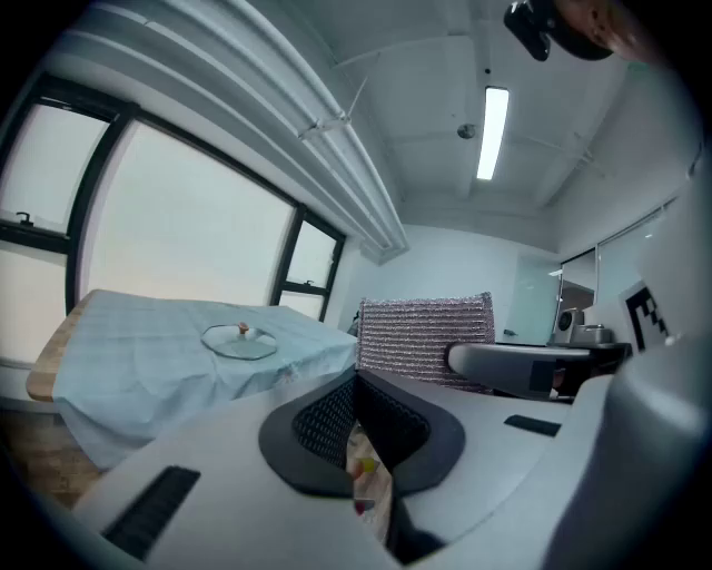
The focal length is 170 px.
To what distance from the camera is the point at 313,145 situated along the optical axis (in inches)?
39.90

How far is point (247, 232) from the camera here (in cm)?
130.7

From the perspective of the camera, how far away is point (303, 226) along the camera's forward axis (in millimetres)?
1805

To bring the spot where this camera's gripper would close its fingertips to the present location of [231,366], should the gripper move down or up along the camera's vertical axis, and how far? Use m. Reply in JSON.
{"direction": "down", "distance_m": 0.188}

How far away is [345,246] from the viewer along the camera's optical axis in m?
2.464

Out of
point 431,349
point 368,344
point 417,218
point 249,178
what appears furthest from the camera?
point 417,218

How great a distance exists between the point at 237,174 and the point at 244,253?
69.0 cm

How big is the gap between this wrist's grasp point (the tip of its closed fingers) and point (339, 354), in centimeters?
89.1

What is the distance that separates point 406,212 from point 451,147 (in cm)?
142.3

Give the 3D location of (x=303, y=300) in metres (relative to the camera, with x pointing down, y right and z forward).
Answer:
(0.167, -0.702, 2.106)

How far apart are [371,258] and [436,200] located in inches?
67.92

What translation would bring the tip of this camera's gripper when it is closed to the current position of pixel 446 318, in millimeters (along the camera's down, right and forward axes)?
(-26, 68, 22)

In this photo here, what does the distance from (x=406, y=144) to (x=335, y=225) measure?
1.647 metres

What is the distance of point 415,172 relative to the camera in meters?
2.511

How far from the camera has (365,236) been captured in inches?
96.44

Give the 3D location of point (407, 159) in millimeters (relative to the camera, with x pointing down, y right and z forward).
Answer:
(-2073, 815, 2287)

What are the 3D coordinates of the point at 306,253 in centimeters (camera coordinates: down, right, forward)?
(-41.0, -61.7, 195.9)

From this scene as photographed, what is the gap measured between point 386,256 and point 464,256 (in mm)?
1393

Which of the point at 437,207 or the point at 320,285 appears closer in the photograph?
the point at 320,285

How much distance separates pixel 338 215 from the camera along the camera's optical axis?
6.057 feet

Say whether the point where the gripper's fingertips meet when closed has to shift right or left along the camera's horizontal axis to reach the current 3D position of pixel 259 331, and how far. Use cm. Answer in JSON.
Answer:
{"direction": "left", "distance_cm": 49.1}

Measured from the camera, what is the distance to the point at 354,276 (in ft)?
7.984

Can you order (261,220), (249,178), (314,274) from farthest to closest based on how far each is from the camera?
1. (314,274)
2. (261,220)
3. (249,178)

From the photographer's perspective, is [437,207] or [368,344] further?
[437,207]

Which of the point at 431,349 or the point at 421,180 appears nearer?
the point at 431,349

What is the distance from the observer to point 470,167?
6.263 ft

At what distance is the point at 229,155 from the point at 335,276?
1.913 metres
